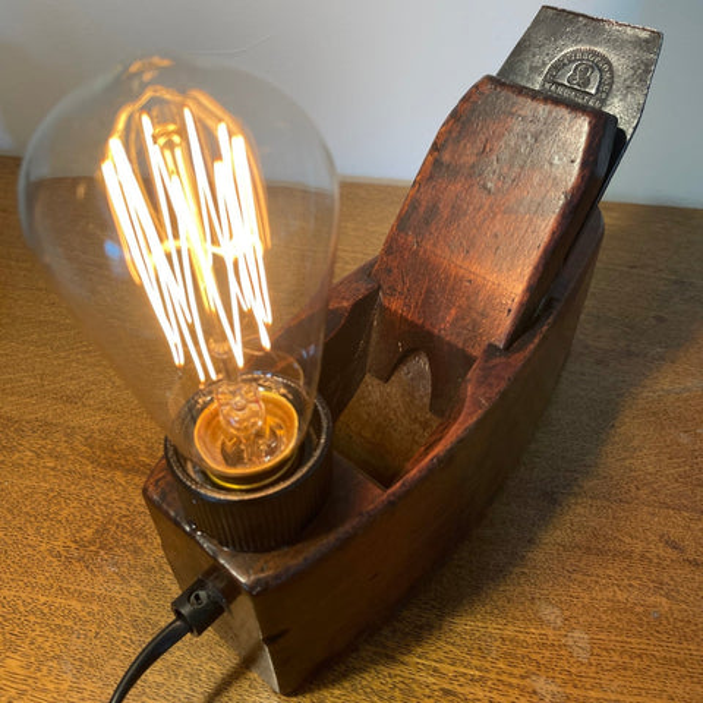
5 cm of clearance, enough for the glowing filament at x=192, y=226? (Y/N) Y
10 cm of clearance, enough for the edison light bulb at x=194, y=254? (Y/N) Y
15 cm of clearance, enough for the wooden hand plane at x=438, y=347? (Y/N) Y
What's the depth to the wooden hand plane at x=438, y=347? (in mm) The camera is 334 mm from the wooden hand plane at x=438, y=347.
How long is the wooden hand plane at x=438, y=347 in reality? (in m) It comes to about 0.191 m.
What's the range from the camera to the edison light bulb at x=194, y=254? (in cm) Approximately 28.7 cm.
